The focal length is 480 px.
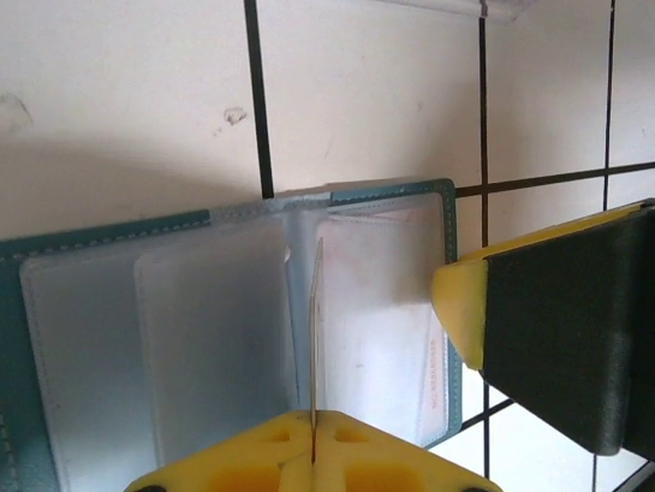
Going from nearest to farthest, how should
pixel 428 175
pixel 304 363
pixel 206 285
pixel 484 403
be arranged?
pixel 206 285
pixel 304 363
pixel 428 175
pixel 484 403

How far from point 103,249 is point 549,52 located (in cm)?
20.1

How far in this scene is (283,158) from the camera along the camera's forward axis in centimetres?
14.2

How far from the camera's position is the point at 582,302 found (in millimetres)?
118

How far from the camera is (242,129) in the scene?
0.134 m

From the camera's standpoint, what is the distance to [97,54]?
11.0 centimetres

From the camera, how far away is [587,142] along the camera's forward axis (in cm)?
24.0

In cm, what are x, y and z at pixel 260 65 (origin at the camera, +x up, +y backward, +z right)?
(5.1, -13.5, -1.9)

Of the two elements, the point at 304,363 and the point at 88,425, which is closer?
the point at 88,425

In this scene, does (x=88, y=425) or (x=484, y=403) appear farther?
(x=484, y=403)

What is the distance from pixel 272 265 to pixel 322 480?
8.4 cm

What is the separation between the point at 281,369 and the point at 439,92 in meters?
0.114

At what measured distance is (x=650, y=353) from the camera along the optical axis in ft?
0.378

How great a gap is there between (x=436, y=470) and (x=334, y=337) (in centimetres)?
8.5

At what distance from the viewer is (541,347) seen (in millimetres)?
126

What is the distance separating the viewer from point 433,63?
0.571 ft

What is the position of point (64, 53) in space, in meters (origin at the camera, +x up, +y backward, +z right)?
(0.044, -0.106, -0.060)
